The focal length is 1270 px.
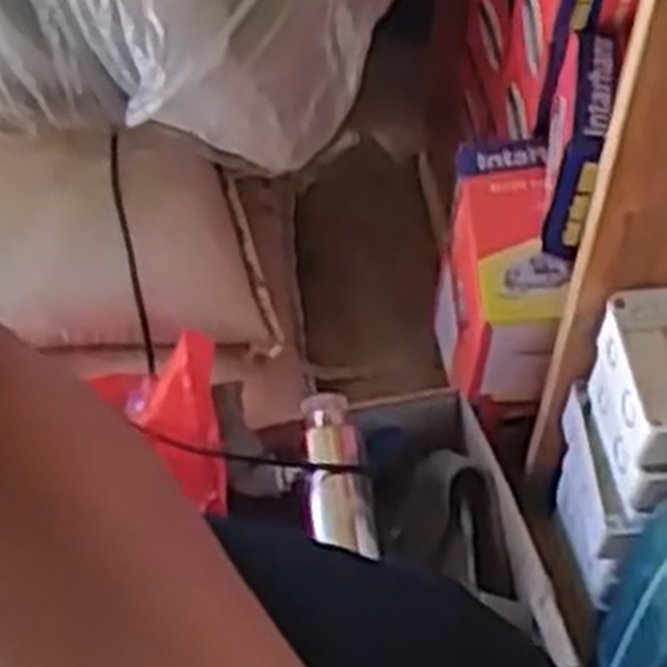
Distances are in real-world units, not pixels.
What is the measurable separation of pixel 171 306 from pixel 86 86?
222 mm

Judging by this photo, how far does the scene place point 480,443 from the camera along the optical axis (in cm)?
105.2

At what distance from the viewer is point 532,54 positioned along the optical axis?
1.025m

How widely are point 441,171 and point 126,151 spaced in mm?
348

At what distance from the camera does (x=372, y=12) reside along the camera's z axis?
3.559ft

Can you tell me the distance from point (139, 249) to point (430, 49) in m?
0.381

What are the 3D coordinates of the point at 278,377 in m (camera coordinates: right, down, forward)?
(-0.052, 0.041, 1.191)

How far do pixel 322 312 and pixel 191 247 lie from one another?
250 mm

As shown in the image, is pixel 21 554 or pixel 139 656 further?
pixel 21 554

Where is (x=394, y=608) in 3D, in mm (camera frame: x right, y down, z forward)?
(19, 84, 390)

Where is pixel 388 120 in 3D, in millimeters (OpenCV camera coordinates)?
(58, -227, 1350)

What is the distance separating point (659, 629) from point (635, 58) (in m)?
0.349

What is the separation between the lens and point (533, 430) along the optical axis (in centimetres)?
101.0

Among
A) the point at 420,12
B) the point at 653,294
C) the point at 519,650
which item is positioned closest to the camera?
the point at 519,650

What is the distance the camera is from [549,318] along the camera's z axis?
0.939m

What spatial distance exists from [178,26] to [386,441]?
39.1cm

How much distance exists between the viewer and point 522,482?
1043 millimetres

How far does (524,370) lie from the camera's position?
3.284 ft

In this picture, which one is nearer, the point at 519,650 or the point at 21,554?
the point at 21,554

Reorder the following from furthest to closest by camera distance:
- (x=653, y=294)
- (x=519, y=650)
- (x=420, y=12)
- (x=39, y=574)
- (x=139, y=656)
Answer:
(x=420, y=12) → (x=653, y=294) → (x=519, y=650) → (x=39, y=574) → (x=139, y=656)

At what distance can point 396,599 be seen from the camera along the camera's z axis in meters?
0.390

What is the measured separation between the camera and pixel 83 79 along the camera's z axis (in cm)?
115.0

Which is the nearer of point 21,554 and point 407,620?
point 21,554
